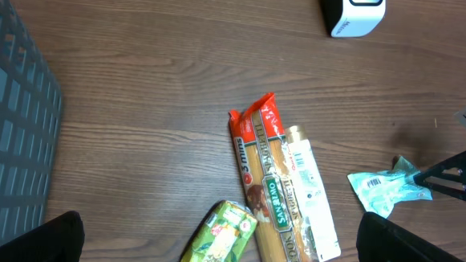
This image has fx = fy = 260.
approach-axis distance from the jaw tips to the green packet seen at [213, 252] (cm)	17.5
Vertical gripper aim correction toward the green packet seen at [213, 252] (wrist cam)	down
